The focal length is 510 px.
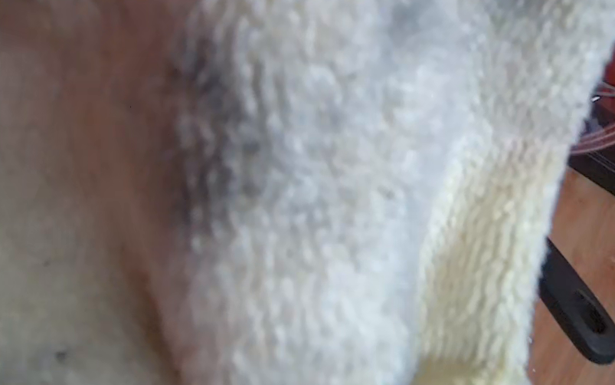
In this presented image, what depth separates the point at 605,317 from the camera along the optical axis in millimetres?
308

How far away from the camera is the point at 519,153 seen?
0.07 meters

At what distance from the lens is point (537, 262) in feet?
0.26

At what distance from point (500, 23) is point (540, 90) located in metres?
0.01

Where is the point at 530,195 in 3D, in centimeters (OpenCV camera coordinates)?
(3.3, 0.0, 7.7)

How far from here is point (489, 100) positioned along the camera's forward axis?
0.07m

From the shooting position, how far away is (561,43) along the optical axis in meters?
0.07

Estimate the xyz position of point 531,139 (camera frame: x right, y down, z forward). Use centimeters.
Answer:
(3.3, -0.8, 7.4)

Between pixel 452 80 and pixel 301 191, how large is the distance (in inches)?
0.99

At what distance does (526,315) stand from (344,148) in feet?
0.14

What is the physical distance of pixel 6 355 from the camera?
0.251 ft

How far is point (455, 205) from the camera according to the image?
0.08 meters

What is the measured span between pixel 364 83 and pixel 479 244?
0.110 feet

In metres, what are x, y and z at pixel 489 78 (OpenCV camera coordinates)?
(0.025, -0.015, 0.070)

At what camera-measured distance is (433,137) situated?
69 millimetres

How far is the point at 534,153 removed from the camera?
0.07 metres
